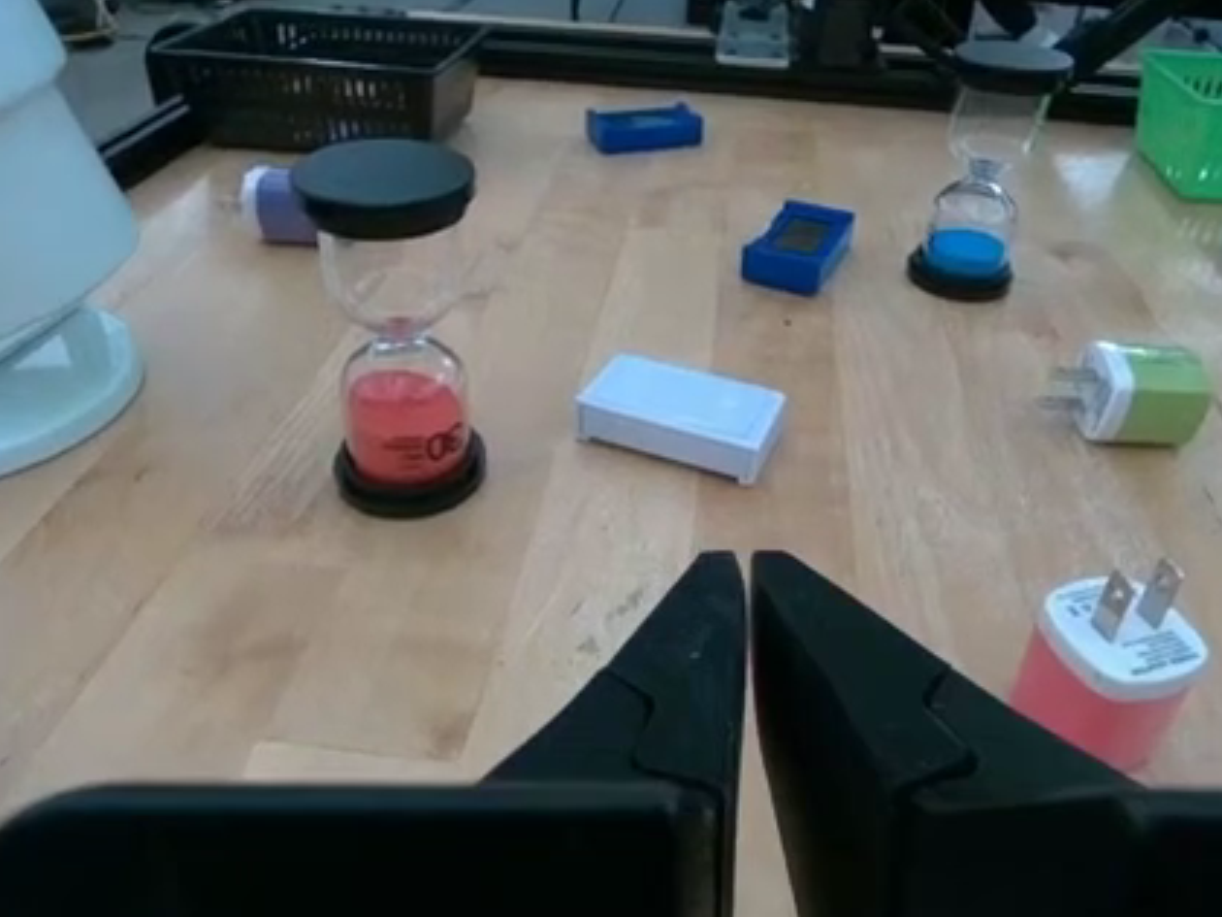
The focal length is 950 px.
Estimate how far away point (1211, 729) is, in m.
0.225
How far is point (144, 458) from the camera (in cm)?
29.3
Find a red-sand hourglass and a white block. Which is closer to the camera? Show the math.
Red-sand hourglass: at (382, 187), depth ~ 22.9 cm
White block: at (691, 417), depth ~ 29.5 cm
Compare the depths: 22.9 < 29.5
Closer: red-sand hourglass
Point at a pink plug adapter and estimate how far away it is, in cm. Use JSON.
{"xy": [1112, 671], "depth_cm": 19.4}
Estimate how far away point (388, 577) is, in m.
0.255
